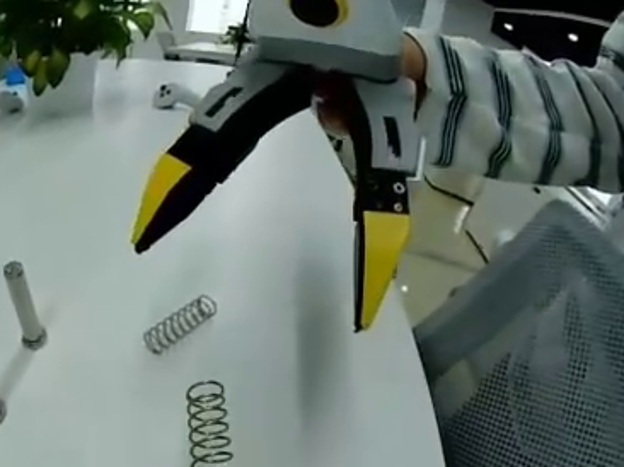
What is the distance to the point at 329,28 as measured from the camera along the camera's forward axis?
15.9 centimetres

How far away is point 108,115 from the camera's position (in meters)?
0.59

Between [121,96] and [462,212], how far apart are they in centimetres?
328.8

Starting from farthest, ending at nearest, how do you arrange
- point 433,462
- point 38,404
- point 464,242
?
point 464,242, point 433,462, point 38,404

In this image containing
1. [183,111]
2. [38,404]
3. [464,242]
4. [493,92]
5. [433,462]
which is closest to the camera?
[38,404]

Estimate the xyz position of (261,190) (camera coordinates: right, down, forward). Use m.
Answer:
(-0.057, -0.052, 0.421)

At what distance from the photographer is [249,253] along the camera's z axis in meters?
0.30

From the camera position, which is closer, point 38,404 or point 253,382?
point 38,404

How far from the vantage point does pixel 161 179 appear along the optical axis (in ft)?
0.53

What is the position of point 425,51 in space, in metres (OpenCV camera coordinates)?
(0.082, -0.125, 0.215)

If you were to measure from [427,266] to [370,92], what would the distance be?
2154mm

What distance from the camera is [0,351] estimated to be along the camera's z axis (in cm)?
14.7

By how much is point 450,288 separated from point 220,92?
2.12 m

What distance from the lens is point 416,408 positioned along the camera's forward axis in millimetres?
216

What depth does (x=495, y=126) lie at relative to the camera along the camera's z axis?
9.07 inches

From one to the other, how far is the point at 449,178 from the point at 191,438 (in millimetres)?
3792

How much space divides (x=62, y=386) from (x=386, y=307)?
0.819ft

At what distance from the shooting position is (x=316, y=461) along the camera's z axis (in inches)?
6.43

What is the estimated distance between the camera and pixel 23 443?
0.364 feet

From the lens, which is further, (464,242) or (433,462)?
(464,242)

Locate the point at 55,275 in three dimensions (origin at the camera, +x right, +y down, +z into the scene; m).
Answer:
(-0.186, 0.023, 0.215)

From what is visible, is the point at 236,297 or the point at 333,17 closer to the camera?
the point at 333,17

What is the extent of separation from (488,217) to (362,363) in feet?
8.96
